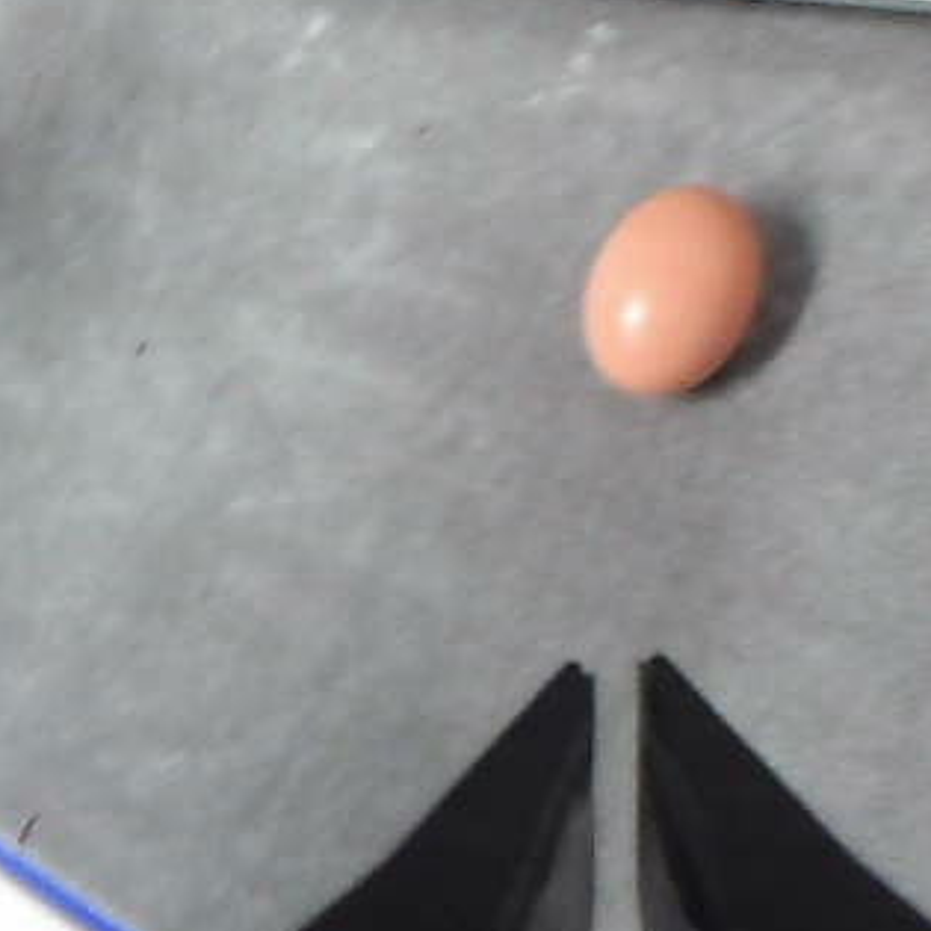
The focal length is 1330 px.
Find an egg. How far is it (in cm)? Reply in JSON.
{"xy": [675, 288], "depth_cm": 33.2}
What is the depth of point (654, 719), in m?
0.107
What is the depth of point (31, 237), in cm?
50.5
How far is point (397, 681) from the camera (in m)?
0.358
